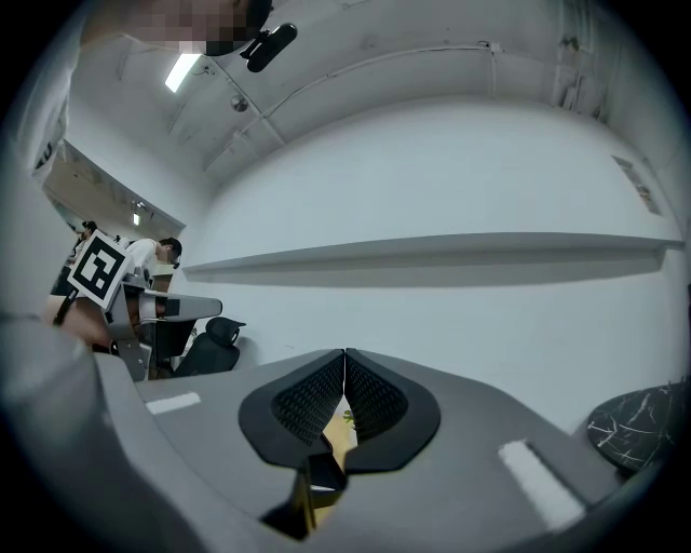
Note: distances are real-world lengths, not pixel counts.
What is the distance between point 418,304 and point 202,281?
222.2cm

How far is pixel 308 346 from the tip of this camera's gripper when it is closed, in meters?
0.78

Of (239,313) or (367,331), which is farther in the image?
(239,313)

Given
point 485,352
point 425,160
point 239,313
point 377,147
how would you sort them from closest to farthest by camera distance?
point 485,352, point 425,160, point 377,147, point 239,313

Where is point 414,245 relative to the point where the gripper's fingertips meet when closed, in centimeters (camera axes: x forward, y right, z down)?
(54.3, 29.2, -16.4)

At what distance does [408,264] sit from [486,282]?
359 millimetres

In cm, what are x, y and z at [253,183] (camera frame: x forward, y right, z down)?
(152.4, -102.2, -98.1)

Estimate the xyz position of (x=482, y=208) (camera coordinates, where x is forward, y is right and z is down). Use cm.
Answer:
(51.4, 54.0, -25.1)

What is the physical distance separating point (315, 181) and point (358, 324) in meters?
0.93

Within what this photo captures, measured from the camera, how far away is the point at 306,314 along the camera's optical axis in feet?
2.82

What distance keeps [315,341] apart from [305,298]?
24.9 centimetres

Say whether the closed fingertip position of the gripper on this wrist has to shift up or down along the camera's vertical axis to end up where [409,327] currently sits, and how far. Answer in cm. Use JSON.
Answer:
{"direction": "down", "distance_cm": 18.2}

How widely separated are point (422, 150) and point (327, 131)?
1100 millimetres

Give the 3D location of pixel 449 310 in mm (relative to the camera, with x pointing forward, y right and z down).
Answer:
(602, 430, 160)

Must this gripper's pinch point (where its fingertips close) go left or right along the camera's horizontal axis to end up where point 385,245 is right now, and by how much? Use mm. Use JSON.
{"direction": "right", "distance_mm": 178}

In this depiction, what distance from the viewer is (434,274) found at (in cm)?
67.7

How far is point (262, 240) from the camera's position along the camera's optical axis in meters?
0.99

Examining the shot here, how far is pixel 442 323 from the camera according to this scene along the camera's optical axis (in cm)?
59.6

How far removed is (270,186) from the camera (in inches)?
50.28

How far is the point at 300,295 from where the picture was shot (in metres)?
0.92

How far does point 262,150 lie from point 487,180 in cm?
238.9

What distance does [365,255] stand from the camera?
80.3 centimetres

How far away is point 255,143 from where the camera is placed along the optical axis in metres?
1.59

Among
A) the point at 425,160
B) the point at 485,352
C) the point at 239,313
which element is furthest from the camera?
the point at 239,313

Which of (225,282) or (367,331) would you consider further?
(225,282)

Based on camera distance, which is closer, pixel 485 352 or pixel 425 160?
pixel 485 352

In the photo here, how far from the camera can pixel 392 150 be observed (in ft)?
2.74
